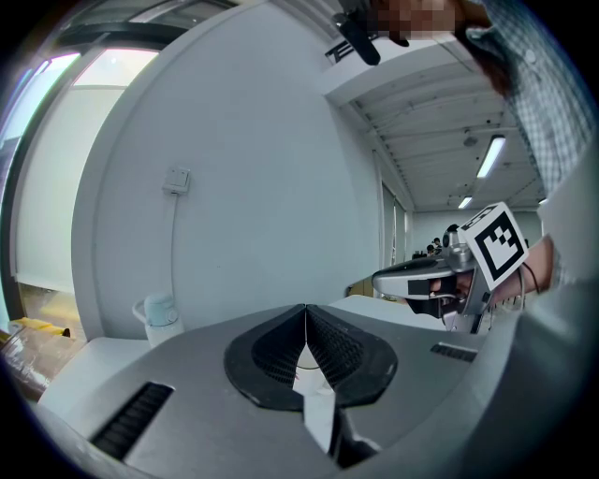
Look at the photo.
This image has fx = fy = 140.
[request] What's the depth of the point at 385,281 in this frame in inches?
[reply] 6.3in
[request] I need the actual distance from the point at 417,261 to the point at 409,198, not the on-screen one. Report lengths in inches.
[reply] 156.2in
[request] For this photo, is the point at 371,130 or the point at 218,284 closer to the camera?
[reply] the point at 218,284
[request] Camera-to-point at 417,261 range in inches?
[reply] 6.9in
